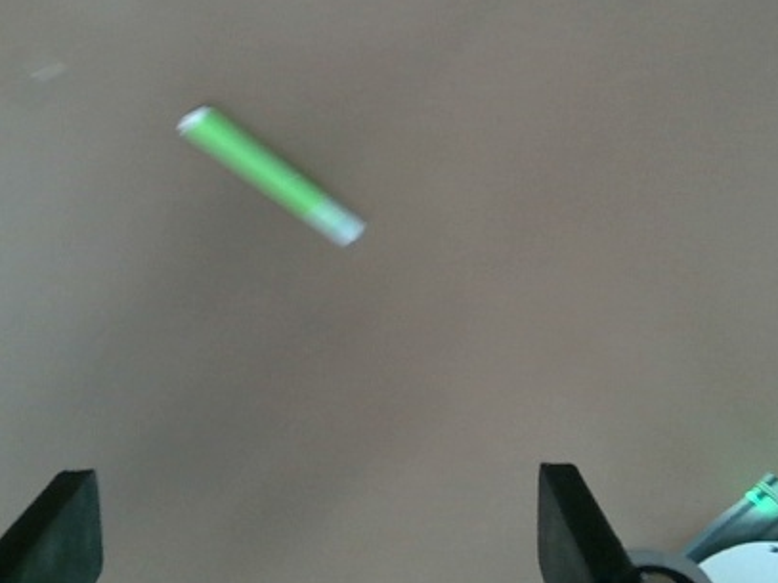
What planar nudge makes the fingers point straight at the green pen?
Left 0.054 m, up 0.048 m
What's the forward offset of the green pen from the fingertips along the tool axis?
0.318 m
